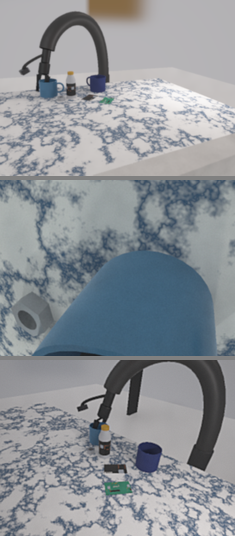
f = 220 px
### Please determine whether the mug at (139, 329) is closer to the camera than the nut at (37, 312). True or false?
True.

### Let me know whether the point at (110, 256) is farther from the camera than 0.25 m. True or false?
False.

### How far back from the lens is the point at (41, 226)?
0.152 m.

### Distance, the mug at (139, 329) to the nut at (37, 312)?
0.122 m.

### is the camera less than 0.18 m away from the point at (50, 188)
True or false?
True.

